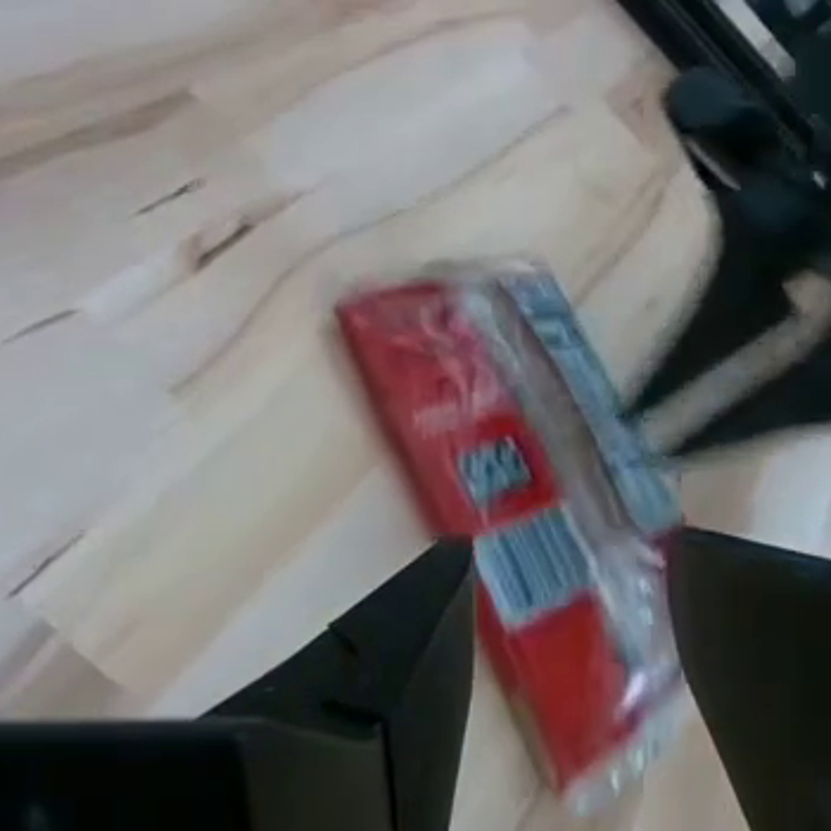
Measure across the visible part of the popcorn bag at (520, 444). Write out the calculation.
Physical span ~ 18.7 cm
Edge pixels: (440, 266), (658, 749)
Apparent span = sqrt((658 - 440)**2 + (749 - 266)**2) = 530 px
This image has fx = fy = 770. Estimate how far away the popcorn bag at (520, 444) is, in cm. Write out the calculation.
Depth = focal length * physical span / apparent span = 770 * 18.7 / 530 = 27.2 cm
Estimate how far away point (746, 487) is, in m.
0.34
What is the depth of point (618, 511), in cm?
27.0
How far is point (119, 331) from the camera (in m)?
0.21
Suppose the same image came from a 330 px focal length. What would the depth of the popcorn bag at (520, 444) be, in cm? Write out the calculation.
Depth = focal length * physical span / apparent span = 330 * 18.7 / 530 = 11.6 cm
